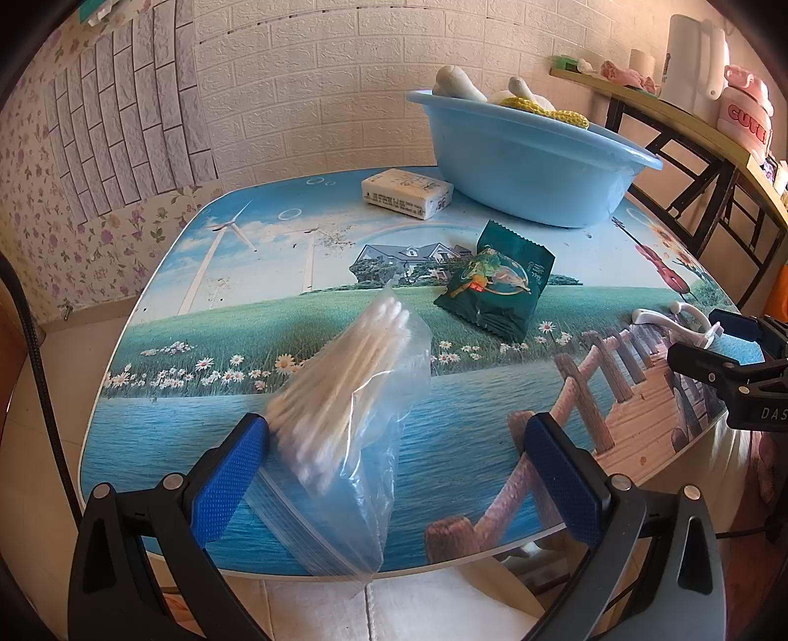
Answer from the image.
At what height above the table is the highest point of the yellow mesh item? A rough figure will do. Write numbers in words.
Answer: Ten centimetres.
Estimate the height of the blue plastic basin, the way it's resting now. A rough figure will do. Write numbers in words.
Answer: Nine centimetres.
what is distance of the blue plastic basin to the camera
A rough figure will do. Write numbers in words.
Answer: Eighteen centimetres.
